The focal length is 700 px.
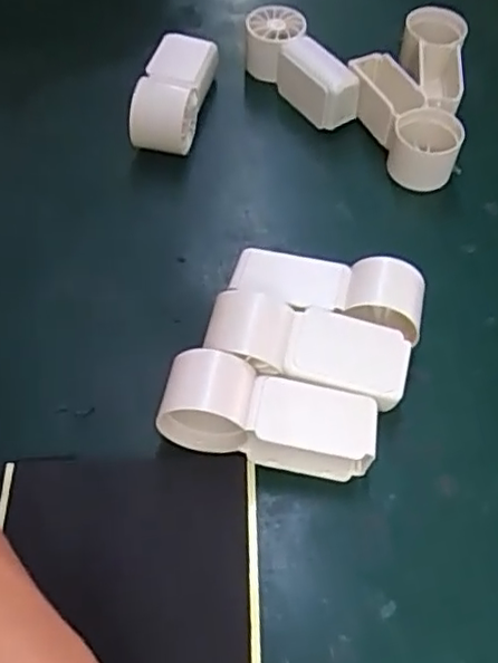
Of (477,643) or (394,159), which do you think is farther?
(394,159)

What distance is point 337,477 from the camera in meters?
0.31

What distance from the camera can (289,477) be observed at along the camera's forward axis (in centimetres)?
31.4

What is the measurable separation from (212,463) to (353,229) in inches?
6.28

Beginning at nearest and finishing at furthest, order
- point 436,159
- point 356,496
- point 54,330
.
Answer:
point 356,496, point 54,330, point 436,159

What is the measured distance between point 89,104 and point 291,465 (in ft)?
0.85

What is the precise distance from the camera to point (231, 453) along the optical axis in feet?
1.03

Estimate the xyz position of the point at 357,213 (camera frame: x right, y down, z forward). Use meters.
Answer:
(0.063, -0.069, 0.405)

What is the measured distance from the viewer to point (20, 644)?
21.1 cm

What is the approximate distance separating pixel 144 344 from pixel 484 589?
186 mm

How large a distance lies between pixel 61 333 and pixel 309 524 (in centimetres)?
14.9

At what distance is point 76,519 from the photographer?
31.7 centimetres

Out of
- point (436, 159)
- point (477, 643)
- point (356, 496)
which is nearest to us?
point (477, 643)

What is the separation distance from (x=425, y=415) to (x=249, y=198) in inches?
6.25

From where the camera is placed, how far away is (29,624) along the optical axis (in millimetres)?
217

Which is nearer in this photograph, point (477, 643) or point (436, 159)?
point (477, 643)

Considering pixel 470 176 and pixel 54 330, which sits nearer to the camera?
pixel 54 330

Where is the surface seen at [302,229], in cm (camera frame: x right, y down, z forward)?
(2.9, -5.7, 38.6)

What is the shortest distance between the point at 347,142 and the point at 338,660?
294 mm

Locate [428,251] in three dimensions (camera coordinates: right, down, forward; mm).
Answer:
(101, -45, 391)

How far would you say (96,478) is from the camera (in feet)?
1.02

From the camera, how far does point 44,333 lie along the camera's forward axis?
34.8 cm

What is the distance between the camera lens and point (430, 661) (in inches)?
10.91
